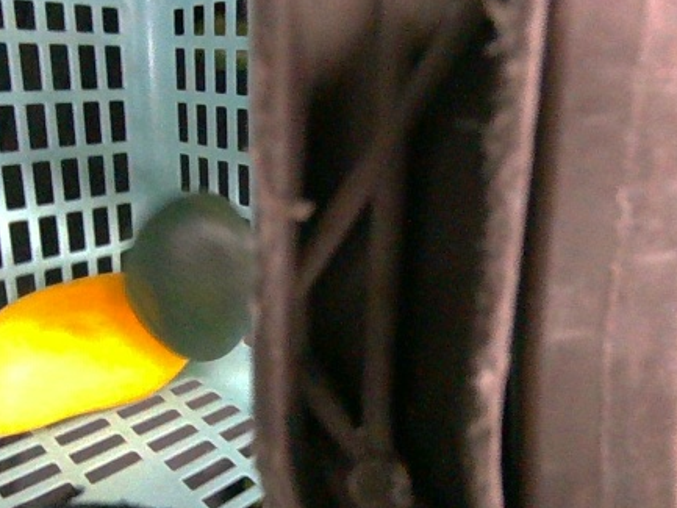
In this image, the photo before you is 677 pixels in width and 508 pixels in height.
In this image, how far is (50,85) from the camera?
0.972 feet

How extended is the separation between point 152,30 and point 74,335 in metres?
0.151

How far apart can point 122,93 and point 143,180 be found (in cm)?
4.7

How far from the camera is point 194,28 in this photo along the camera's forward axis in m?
0.295

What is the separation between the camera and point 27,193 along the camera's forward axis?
300mm

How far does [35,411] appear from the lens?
0.934ft

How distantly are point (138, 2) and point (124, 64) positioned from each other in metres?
0.032

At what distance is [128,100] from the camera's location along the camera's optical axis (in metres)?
0.324

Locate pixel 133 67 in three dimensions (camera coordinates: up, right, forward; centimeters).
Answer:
(9.4, -10.4, 31.8)

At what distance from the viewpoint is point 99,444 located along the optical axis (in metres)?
0.290

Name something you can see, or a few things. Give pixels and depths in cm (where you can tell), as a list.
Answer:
- avocado (189, 277)
- mango (58, 354): 28.2 cm
- brown ribbed basket handle (491, 236)

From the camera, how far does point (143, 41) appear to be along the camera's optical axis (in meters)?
0.313

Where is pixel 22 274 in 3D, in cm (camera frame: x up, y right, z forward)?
(-1.0, -15.3, 30.7)

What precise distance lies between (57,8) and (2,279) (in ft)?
0.423

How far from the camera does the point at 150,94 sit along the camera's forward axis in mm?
322
